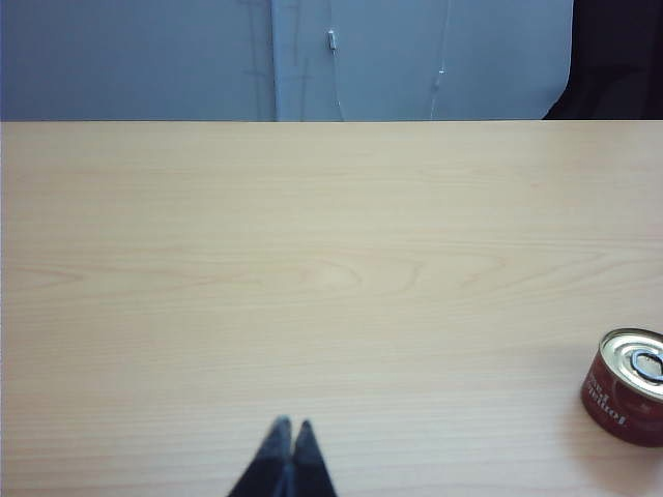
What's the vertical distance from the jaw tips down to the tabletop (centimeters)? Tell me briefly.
To bring its tips level with the tabletop, the hand must descend 13.9cm.

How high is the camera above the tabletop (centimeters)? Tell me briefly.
The lens's height over the tabletop is 22.2cm.

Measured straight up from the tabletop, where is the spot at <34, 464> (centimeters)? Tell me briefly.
Measured up from the tabletop, the spot at <34, 464> is at 0.0cm.

